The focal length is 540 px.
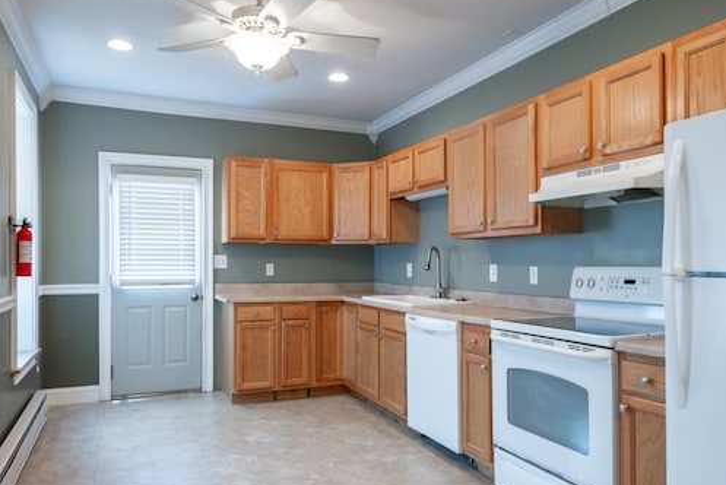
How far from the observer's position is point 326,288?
544 centimetres

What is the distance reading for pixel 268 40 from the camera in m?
2.80

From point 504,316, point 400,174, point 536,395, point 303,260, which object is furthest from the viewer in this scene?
point 303,260

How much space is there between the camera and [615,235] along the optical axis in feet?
9.55

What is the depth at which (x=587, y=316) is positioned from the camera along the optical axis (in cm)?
294

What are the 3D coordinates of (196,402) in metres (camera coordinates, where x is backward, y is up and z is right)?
(-4.58, -1.38, -1.44)

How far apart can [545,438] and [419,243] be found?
2512 millimetres

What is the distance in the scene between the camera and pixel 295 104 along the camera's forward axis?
5.02 meters

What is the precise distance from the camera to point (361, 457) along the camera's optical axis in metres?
3.27

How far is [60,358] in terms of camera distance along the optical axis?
14.7ft

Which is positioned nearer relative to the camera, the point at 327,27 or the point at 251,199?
the point at 327,27

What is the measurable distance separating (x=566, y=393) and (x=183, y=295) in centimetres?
359

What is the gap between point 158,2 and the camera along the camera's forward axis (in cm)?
307

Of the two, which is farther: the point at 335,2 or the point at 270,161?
the point at 270,161

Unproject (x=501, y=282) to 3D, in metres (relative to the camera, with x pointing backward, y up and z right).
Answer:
(-3.79, -0.28, 0.96)

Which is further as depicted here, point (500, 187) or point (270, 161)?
point (270, 161)

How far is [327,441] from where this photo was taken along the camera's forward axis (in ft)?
11.7

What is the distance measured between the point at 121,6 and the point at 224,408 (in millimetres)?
2999

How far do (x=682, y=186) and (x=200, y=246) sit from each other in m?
4.09

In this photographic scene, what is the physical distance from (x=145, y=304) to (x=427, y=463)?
292 cm

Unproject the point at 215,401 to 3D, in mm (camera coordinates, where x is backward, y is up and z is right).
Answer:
(-4625, -1381, -1284)

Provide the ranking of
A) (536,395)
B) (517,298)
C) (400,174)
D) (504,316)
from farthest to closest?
(400,174), (517,298), (504,316), (536,395)

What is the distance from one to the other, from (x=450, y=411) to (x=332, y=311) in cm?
184
